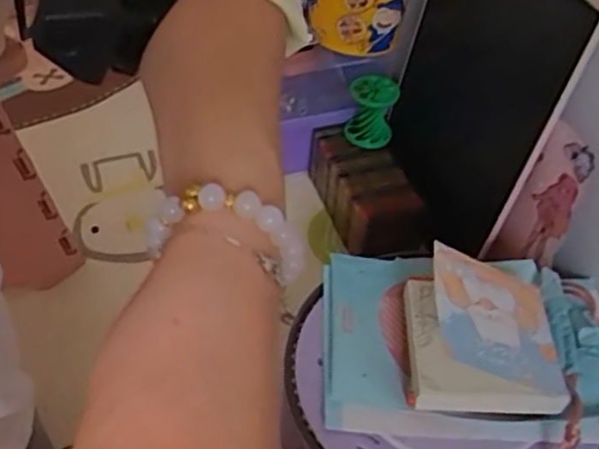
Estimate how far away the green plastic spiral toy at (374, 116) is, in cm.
62.9
